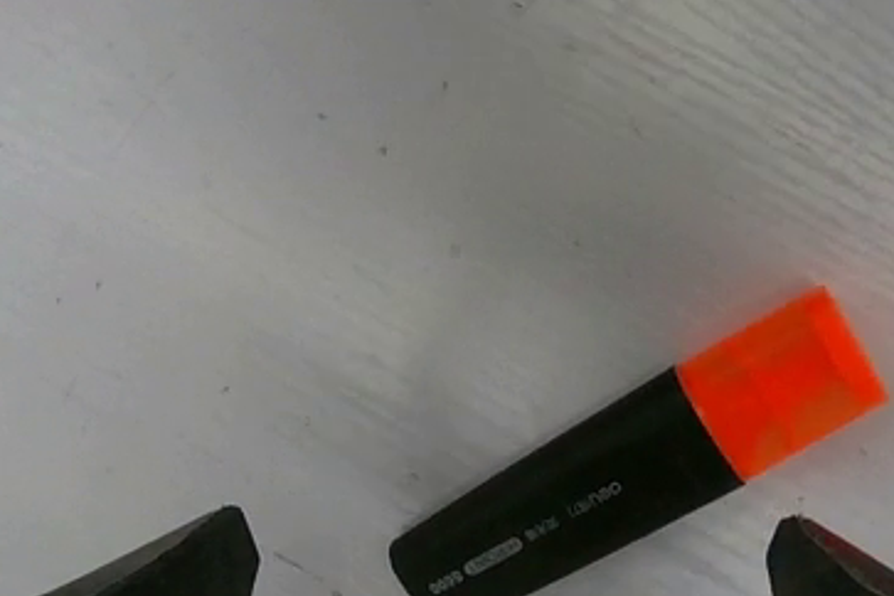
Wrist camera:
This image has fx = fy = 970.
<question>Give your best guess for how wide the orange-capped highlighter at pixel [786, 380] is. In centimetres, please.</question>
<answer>2.5</answer>
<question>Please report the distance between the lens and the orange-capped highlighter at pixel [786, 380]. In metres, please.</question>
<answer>0.178</answer>
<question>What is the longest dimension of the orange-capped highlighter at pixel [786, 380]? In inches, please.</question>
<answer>4.1</answer>
